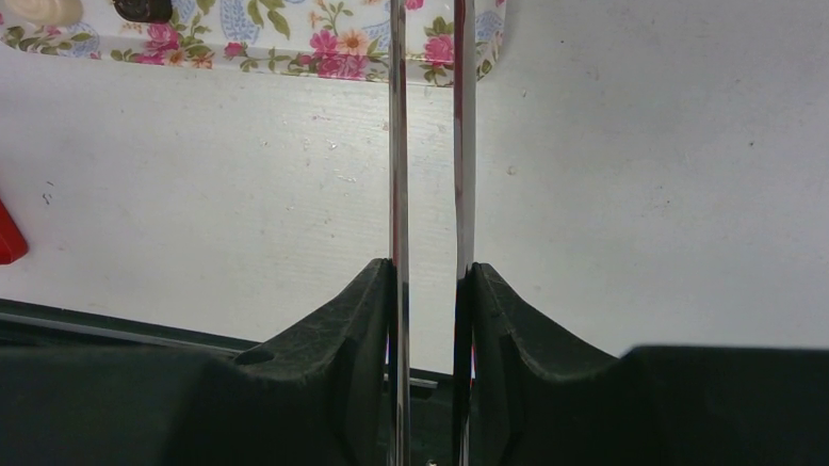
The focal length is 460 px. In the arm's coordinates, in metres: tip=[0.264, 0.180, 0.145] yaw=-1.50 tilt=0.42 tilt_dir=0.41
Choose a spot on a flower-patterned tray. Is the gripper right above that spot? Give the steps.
Flower-patterned tray: at (277, 13)
Where the gripper would land: (467, 132)
Offset right in the image ≈ -0.105 m
Offset up in the image ≈ 0.064 m
Image right, in the arm's axes = (cos(yaw), sin(yaw)) = (cos(-1.50), sin(-1.50)) = (0.071, -0.997)
Image up, in the arm's axes = (-sin(yaw), cos(yaw)) = (0.997, 0.071)
Move = offset right × image right + offset up × image up = -0.105 × (0.071, -0.997) + 0.064 × (0.997, 0.071) = (0.056, 0.109) m
Goal = tip + move = (0.264, 0.180) + (0.056, 0.109) = (0.320, 0.289) m
Distance to move = √(0.056² + 0.109²) = 0.123 m
Lined up (within 0.02 m)? 0.123 ≥ 0.02, so no
